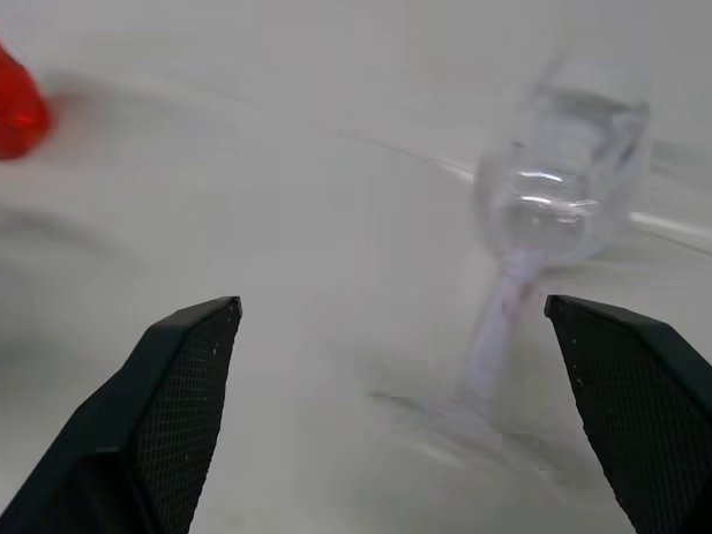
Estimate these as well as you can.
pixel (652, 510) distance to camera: 7 cm
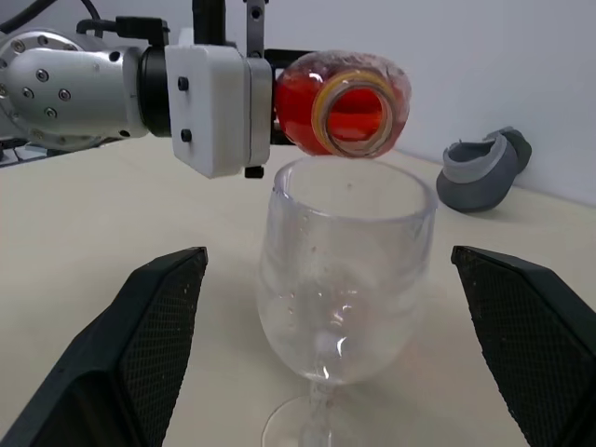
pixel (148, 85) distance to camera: 19 cm
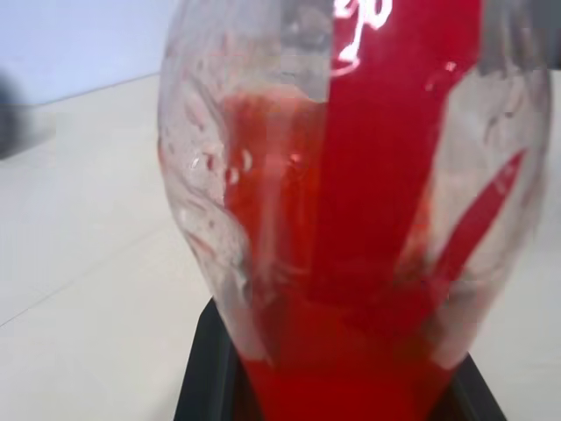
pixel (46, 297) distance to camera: 20 cm
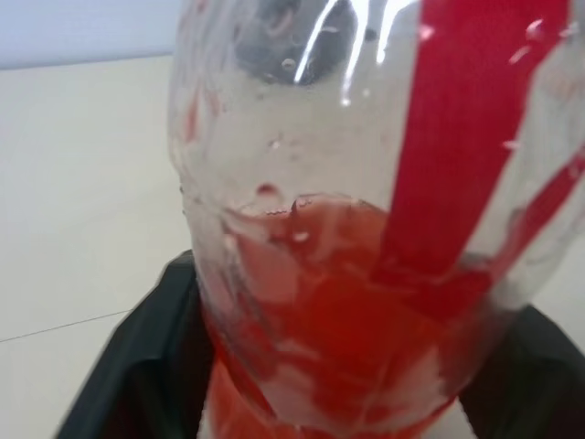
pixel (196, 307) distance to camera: 7 cm
